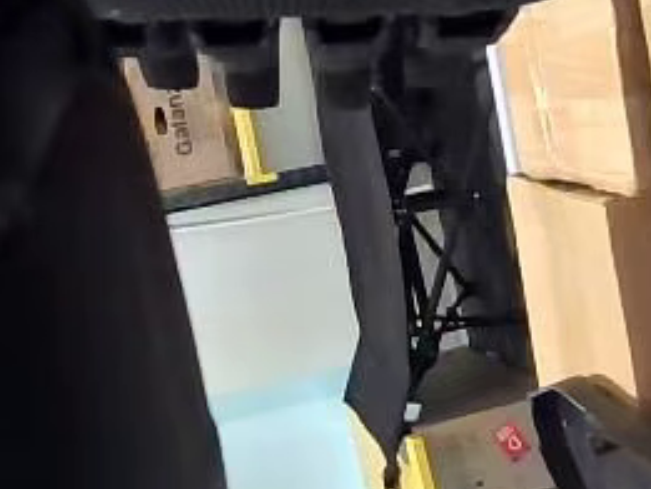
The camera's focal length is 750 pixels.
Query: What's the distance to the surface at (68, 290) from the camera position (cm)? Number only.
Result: 5.8
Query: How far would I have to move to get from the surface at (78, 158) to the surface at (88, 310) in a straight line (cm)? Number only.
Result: 1.3
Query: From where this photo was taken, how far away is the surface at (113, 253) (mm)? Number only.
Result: 63
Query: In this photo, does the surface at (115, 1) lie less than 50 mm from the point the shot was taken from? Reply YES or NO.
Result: NO
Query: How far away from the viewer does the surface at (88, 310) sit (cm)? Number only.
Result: 6.0
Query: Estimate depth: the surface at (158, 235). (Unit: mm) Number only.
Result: 70
